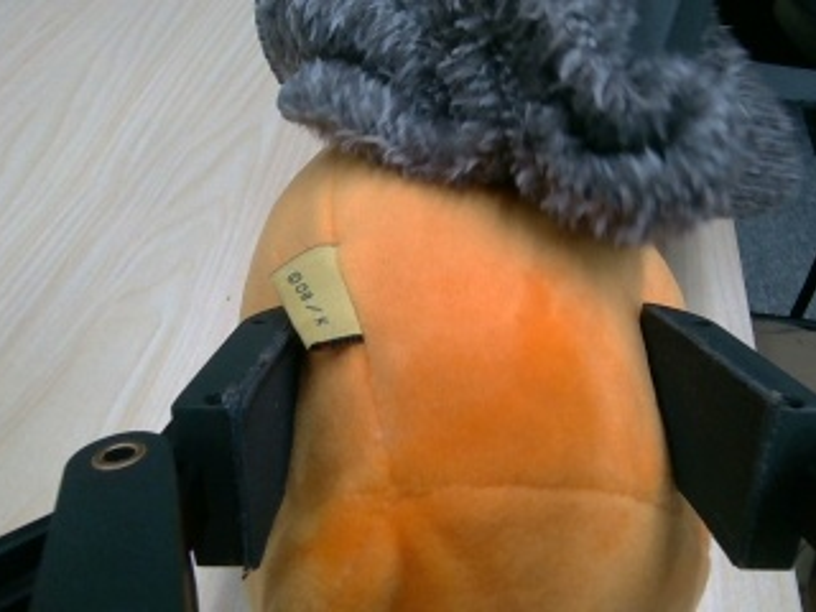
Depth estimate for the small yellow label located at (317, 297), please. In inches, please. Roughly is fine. Approx. 3 inches
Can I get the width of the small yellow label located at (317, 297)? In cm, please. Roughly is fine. Approx. 1 centimetre
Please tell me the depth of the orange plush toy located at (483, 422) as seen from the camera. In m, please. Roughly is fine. Approx. 0.08 metres
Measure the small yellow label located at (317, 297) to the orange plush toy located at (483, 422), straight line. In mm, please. Approx. 31 millimetres
